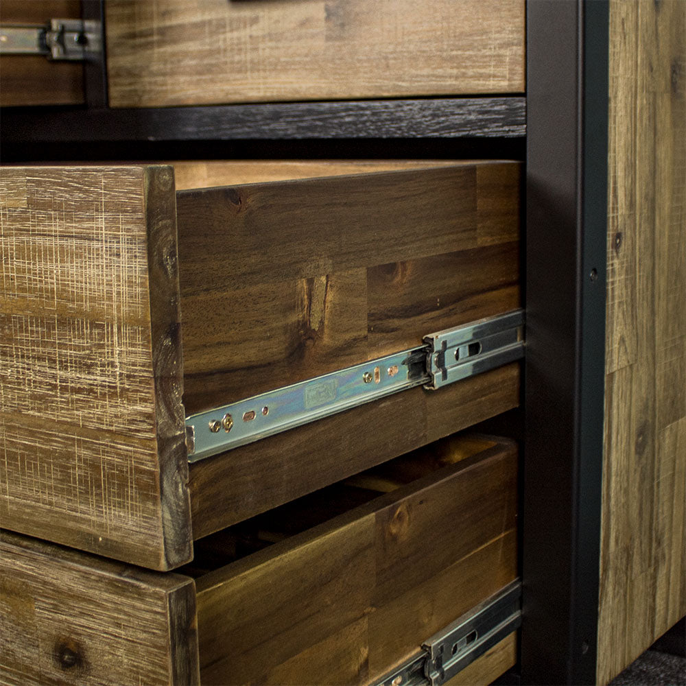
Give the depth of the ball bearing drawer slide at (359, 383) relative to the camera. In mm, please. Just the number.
1276
